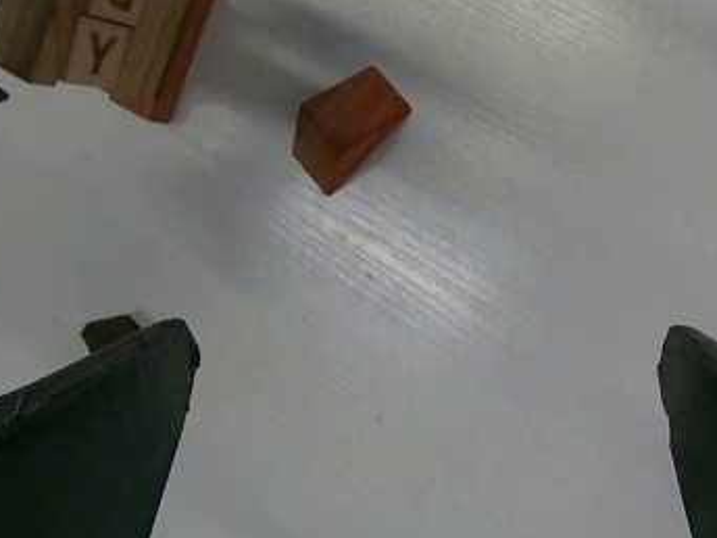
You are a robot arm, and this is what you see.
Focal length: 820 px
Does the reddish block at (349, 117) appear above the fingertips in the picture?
yes

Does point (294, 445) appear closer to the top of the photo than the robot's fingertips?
no

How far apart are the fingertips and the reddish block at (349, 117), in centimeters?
23.0 cm

